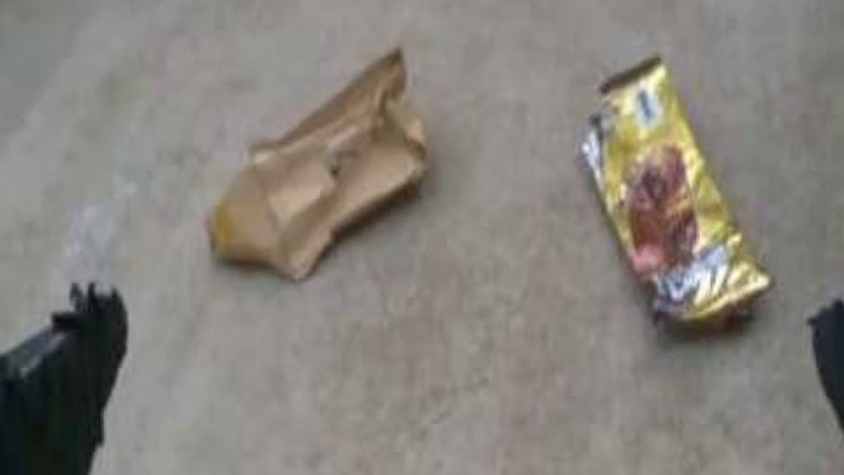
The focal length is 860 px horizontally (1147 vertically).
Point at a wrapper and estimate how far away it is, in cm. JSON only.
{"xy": [672, 197], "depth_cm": 59.3}
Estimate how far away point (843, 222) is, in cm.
56.3
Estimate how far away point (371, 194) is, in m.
0.647
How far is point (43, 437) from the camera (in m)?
0.096
